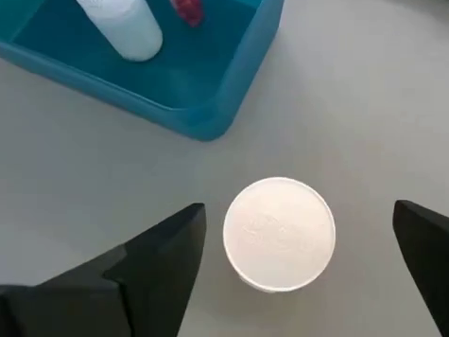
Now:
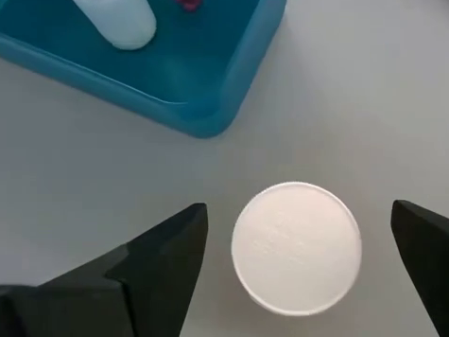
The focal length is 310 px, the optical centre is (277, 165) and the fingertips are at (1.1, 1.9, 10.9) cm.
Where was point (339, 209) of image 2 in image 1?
[317, 201]
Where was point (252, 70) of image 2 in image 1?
[249, 79]
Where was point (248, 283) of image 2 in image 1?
[237, 264]
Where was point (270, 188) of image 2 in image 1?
[257, 183]
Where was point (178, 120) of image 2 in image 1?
[180, 125]
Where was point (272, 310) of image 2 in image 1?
[258, 287]
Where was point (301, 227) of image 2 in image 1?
[283, 216]
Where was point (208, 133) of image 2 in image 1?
[208, 136]
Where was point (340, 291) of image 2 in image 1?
[316, 272]
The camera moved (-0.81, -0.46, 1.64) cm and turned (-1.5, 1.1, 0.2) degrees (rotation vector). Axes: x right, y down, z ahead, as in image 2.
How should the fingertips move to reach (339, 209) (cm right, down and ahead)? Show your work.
Match in image 1: (317, 201)
Lens distortion: small
Without the rotation = (317, 201) rotated by (1.5, -1.1, -0.2) degrees = (311, 193)
Parallax in x = 311 - 339 = -28 px
Pixels from centre = 311 - 277 = 34 px
Depth = (focal length · move right - pixels from centre · move ahead) / parallax = (310 · (-0.81) - 34 · 1.64) / (-28) = (-251.1 - 55.76) / (-28) = -306.86 / (-28) = 11.0 cm
Right of the camera = (x - centre x) · depth / focal length = (339 - 277) · 11.0 / 310 = 2.2 cm
Down from the camera = (y - centre y) · depth / focal length = (209 - 165) · 11.0 / 310 = 1.6 cm
From the fingertips = (right, down, depth) - fingertips = (2.2, 1.6, 11.0) - (1.1, 1.9, 10.9) = (1.1, -0.3, 0.1) cm
Between the fingers? yes
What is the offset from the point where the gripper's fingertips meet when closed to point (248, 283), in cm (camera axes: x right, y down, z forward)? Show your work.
Match in image 1: (237, 264)
Lens distortion: small
Without the rotation = (237, 264) rotated by (1.5, -1.1, -0.2) degrees = (232, 256)
Parallax in y = 256 - 283 = -27 px
Pixels from centre = 256 - 165 = 91 px
Depth = (focal length · move down - pixels from centre · move ahead) / parallax = (310 · (-0.46) - 91 · 1.64) / (-27) = (-142.6 - 149.24) / (-27) = -291.84 / (-27) = 10.8 cm
Right of the camera = (x - centre x) · depth / focal length = (248 - 277) · 10.8 / 310 = -1.0 cm
Down from the camera = (y - centre y) · depth / focal length = (283 - 165) · 10.8 / 310 = 4.1 cm
From the fingertips = (right, down, depth) - fingertips = (-1.0, 4.1, 10.8) - (1.1, 1.9, 10.9) = (-2.1, 2.2, -0.1) cm
Between the fingers? no
